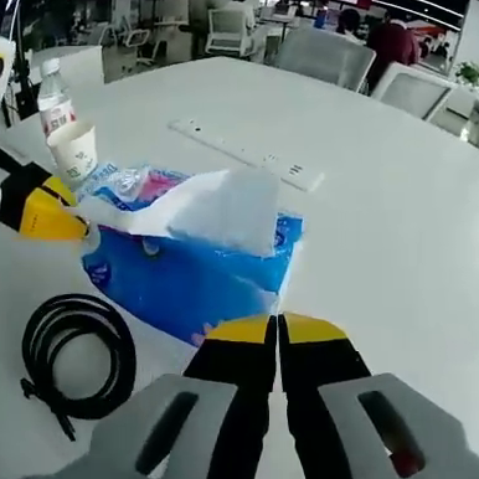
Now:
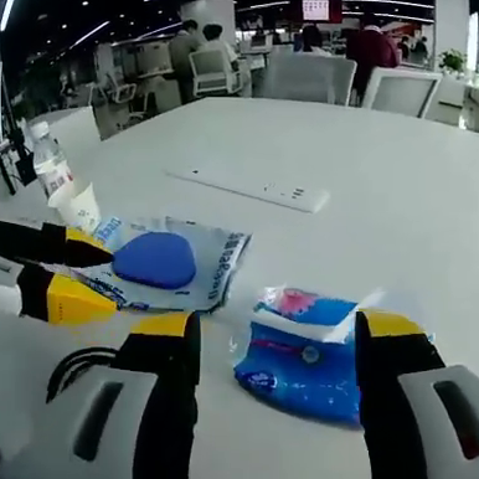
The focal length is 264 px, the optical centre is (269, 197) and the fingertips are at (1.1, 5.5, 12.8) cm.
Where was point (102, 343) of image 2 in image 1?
[84, 290]
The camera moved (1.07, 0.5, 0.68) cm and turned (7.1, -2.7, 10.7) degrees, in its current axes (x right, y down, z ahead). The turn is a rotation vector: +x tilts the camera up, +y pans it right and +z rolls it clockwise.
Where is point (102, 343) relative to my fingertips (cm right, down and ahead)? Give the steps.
Match in image 1: (84, 290)
Lens distortion: too large to triangulate
Depth by eye ≈ 18.8 cm
Right of the camera ≈ -16.2 cm
Down from the camera ≈ 14.2 cm
From the fingertips = (right, down, depth) − fingertips = (-16.2, 14.2, 18.8) − (1.1, 5.5, 12.8) = (-17.3, 8.7, 6.0) cm
If I closed now, would that point be between the fingertips? no
